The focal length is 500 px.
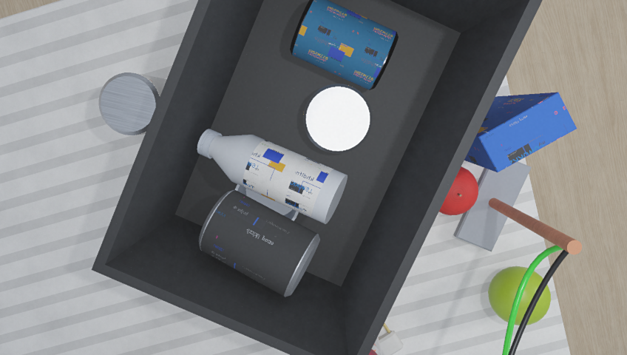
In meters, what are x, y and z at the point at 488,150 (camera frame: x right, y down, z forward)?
(0.165, -0.026, 0.477)

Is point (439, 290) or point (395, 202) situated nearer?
point (395, 202)

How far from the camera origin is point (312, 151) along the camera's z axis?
2.140ft

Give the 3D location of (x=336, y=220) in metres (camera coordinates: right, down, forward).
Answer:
(0.030, 0.056, 0.664)

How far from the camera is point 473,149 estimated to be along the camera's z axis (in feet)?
1.706

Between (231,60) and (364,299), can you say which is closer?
(364,299)

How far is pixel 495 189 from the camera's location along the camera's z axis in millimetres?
643

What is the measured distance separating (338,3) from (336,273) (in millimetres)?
347

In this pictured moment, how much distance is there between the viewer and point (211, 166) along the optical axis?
65.7cm

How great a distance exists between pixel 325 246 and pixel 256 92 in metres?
0.221

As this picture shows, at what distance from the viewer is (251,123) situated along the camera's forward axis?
649 mm

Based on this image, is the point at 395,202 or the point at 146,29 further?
the point at 146,29

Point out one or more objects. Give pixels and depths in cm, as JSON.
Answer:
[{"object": "can", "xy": [258, 242], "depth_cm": 50.2}, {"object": "plug", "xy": [390, 342], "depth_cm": 67.4}]

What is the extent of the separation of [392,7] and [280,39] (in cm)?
14.4

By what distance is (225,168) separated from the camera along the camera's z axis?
532 millimetres

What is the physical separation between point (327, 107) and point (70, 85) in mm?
334

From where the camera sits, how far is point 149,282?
17.97 inches

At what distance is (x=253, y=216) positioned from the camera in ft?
1.686
